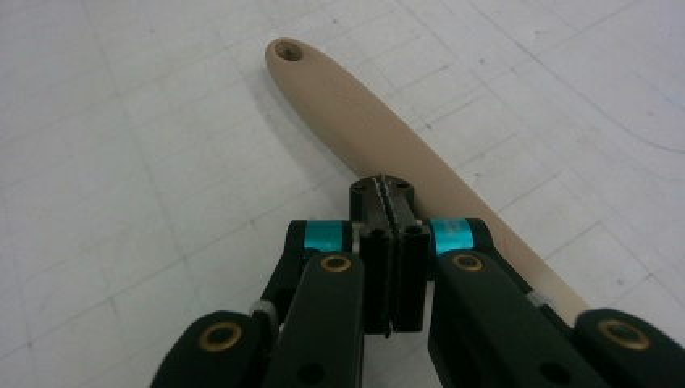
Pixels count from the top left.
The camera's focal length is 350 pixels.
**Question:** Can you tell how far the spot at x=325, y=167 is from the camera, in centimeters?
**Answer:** 12.2

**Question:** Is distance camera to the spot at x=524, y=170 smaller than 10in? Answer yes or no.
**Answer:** Yes.

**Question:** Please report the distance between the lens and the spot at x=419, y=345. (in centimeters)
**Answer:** 9.6

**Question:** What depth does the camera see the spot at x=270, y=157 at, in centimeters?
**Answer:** 12.5

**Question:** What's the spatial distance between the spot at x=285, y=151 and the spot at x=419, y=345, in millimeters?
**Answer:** 76

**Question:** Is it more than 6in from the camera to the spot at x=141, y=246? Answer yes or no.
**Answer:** No.

